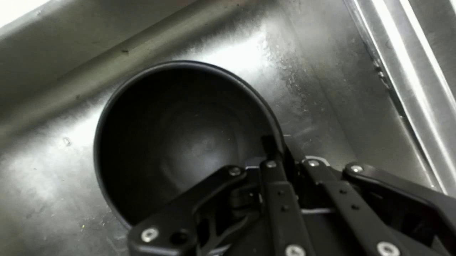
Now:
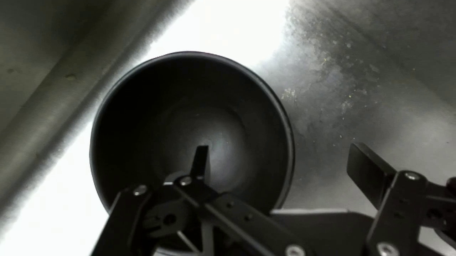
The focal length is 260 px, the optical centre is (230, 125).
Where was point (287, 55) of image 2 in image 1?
[283, 93]
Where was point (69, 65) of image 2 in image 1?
[128, 44]
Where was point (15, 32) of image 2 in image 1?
[110, 23]
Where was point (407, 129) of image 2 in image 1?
hidden
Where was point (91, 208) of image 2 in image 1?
hidden
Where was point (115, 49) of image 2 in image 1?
[164, 44]
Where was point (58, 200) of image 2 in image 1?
[84, 135]
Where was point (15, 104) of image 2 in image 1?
[82, 60]
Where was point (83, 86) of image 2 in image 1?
[132, 61]
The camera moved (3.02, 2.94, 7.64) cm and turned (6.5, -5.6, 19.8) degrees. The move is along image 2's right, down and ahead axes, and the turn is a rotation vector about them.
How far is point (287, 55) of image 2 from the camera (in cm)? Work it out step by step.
In image 1: (283, 93)
Lens distortion: small
With the camera's turn undone = (283, 93) rotated by (-6.5, 5.6, -19.8) degrees = (300, 101)
Shift in y = 101 - 55 = 46 px
Pixels from centre = 101 - 125 = -24 px
Depth = (focal length * move down - pixels from centre * move ahead) / shift = (260 * 2.94 - (-24) * 7.64) / 46 = (764.4 - (-183.36)) / 46 = 947.76 / 46 = 20.6 cm
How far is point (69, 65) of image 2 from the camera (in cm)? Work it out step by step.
In image 1: (128, 44)
Lens distortion: small
With the camera's turn undone = (128, 44) rotated by (-6.5, 5.6, -19.8) degrees = (143, 110)
Shift in x = 143 - 69 = 74 px
Pixels from centre = 143 - 230 = -87 px
Depth = (focal length * move right - pixels from centre * move ahead) / shift = (260 * 3.02 - (-87) * 7.64) / 74 = (785.2 - (-664.68)) / 74 = 1449.88 / 74 = 19.6 cm
